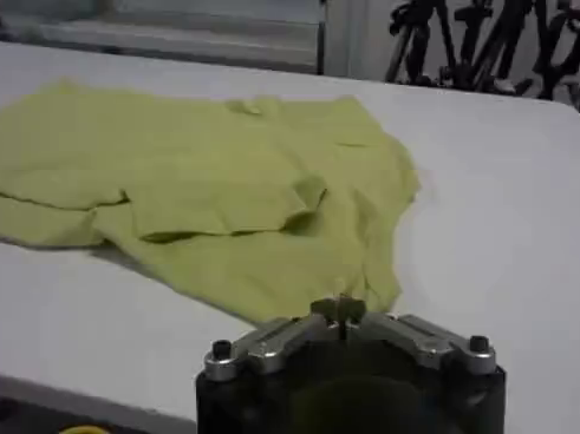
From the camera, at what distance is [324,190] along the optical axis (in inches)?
13.54

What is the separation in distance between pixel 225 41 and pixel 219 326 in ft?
3.608

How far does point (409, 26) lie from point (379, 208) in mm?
932

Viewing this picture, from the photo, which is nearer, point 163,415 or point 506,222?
point 163,415

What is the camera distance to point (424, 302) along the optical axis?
0.248 metres

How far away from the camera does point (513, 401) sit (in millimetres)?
190

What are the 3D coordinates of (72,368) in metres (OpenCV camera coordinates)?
(-0.114, 0.080, 0.216)

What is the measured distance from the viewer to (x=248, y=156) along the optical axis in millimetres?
409

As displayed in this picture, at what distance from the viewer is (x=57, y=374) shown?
0.213 meters

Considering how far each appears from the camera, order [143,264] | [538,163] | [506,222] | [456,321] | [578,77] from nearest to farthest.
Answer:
[456,321]
[143,264]
[506,222]
[538,163]
[578,77]

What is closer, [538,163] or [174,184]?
[174,184]

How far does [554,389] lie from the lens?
19.4cm

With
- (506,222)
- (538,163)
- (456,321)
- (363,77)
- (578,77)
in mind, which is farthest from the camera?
(363,77)

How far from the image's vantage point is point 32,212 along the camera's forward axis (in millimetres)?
333

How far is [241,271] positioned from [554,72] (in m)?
1.305

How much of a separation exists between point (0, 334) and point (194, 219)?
0.135 metres

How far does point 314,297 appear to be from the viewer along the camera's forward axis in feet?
0.821

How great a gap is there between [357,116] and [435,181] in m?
0.163

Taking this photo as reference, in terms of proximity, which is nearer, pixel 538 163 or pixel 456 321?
pixel 456 321

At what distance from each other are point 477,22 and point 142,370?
1.172m

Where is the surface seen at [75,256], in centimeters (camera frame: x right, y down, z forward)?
(-15.2, 2.8, 29.2)

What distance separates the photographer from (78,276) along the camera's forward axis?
27.4cm

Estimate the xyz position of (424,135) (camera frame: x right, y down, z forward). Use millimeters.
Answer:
(166, -101, 471)
